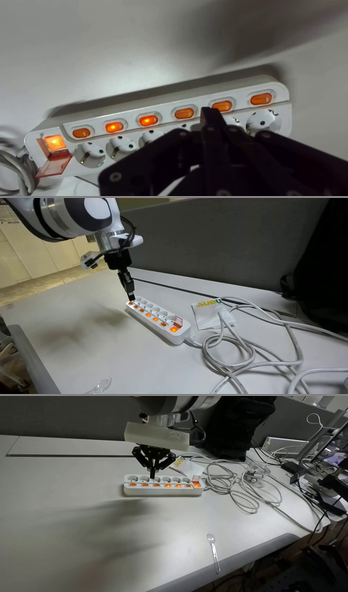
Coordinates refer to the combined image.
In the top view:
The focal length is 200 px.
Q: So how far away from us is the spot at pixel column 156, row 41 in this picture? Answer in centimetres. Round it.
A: 23cm.
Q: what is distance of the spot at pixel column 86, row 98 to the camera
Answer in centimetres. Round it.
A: 26cm.
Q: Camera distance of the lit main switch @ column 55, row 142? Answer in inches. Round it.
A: 10in.
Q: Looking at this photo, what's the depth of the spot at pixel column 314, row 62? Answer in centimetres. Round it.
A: 23cm.
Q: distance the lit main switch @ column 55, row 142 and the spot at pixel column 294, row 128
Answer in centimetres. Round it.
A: 31cm.
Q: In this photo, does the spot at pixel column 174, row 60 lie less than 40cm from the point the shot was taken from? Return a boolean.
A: True
